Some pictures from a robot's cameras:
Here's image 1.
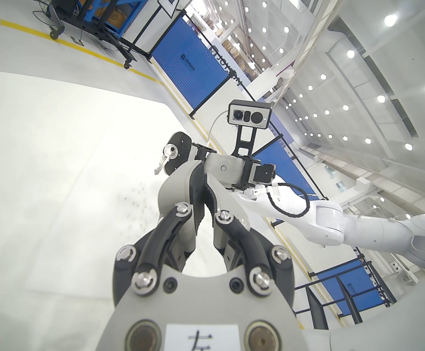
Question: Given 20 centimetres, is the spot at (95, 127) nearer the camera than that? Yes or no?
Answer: No.

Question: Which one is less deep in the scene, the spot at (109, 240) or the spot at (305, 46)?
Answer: The spot at (109, 240).

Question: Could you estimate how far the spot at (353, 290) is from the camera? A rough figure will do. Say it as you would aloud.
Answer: Two hundred eighty-nine centimetres.

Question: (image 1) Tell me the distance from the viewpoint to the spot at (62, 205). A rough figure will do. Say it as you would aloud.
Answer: Twenty-one centimetres.

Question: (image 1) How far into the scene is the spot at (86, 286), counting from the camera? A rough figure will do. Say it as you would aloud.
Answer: Nineteen centimetres.

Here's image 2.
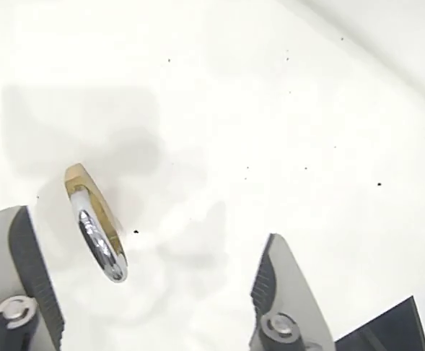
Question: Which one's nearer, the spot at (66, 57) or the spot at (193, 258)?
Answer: The spot at (66, 57).

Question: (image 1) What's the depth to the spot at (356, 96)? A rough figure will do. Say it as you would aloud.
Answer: Four hundred two centimetres.

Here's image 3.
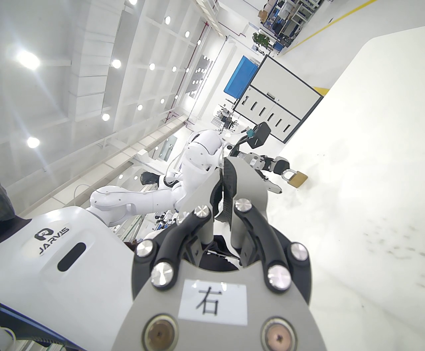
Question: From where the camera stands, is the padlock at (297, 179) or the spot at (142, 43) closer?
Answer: The padlock at (297, 179).

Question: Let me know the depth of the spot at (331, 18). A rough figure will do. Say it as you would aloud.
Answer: Two hundred eighty-nine centimetres.

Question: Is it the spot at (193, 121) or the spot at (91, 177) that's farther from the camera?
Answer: The spot at (193, 121).

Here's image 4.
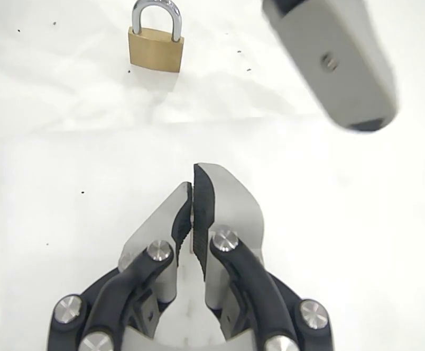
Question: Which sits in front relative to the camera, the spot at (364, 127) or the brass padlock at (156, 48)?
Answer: The spot at (364, 127).

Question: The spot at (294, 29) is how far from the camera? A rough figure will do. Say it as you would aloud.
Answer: Eight centimetres.

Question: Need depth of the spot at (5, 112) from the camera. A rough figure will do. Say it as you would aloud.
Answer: Seventeen centimetres.

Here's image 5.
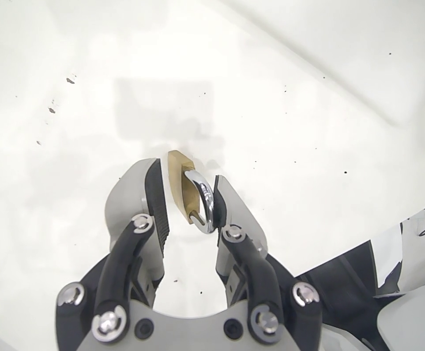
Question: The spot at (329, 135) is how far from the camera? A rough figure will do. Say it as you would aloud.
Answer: Eighteen centimetres.

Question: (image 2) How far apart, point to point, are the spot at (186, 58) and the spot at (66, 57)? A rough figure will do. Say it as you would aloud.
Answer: Five centimetres.

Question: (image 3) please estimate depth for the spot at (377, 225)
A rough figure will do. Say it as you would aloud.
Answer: Twenty-one centimetres.

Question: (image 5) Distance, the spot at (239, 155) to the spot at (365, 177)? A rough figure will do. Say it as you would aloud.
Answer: Twelve centimetres.

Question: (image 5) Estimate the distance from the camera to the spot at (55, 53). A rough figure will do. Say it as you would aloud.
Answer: Twelve centimetres.

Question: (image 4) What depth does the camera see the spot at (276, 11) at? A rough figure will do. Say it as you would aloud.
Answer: Eight centimetres.

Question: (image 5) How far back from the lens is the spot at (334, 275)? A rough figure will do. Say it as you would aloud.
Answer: Sixty-four centimetres.

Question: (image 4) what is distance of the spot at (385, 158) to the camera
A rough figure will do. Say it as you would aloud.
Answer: Twenty-five centimetres.

